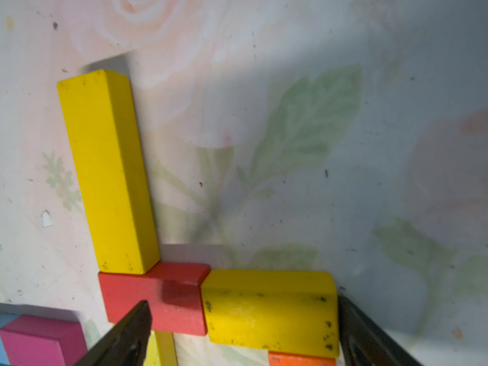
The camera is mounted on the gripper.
longest dimension the short yellow block
No need to be exact.
About 58 mm, I think.
